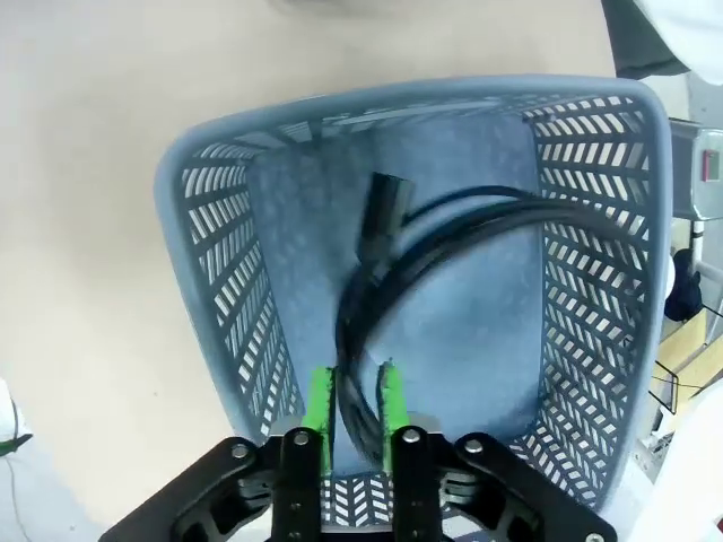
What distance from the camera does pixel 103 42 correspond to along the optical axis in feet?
0.681

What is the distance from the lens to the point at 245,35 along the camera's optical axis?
0.222m

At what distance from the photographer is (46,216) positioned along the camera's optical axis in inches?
9.49

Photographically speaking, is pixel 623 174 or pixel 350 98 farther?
pixel 623 174

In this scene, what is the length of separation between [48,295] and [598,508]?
46.4 cm

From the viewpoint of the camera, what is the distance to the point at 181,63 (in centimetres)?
22.3

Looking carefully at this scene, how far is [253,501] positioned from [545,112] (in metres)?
0.252

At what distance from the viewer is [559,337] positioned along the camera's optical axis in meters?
0.284

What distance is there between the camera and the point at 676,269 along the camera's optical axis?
4.277ft

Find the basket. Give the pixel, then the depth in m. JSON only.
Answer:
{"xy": [216, 283], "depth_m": 0.167}

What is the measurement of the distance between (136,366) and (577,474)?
0.365 metres

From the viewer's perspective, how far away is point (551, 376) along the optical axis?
306 mm

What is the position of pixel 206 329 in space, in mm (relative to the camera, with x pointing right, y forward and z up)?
(-61, 152, -19)

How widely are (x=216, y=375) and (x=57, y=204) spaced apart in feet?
0.679

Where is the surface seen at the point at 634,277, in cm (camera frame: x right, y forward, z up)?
(15.1, 19.1, 0.2)

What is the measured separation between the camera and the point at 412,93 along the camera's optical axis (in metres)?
0.132

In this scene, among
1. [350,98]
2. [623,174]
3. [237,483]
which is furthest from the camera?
[623,174]

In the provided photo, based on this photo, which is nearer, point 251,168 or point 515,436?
point 251,168
